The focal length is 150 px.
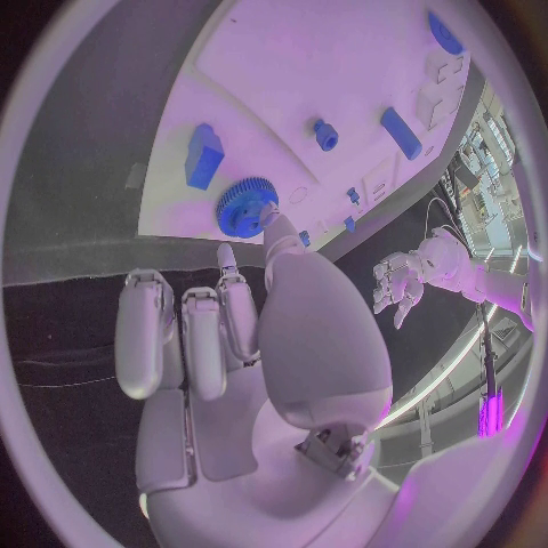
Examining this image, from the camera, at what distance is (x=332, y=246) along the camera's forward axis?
1.460ft

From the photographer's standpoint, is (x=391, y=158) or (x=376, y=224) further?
(x=376, y=224)

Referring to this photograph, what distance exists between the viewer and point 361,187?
0.203 metres

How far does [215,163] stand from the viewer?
0.219 ft

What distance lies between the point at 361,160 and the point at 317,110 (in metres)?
0.097

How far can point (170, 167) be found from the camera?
8.0 centimetres

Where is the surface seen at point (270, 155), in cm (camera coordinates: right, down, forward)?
(0.1, -7.4, 10.8)

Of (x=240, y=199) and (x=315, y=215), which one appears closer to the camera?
(x=240, y=199)

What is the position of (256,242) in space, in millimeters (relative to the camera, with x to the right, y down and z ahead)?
(-18, -37, 225)

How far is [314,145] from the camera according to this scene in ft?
0.322

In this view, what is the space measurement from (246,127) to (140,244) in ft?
0.441

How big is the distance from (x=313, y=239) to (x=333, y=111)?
247 millimetres

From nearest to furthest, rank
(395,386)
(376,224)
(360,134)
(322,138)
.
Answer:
(322,138) < (360,134) < (376,224) < (395,386)

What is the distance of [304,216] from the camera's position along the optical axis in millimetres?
219

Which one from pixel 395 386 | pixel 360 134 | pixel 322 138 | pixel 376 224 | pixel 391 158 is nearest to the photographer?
pixel 322 138

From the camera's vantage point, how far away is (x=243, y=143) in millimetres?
90

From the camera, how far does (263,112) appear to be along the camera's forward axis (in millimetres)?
68

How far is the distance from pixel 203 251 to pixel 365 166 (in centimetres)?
22.5

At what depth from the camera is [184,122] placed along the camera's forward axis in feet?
0.203

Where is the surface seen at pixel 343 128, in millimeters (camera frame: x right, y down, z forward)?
(57, -90, 91)

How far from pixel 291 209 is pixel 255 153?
97 mm

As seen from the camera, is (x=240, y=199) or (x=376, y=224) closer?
(x=240, y=199)

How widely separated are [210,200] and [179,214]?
2.9 cm
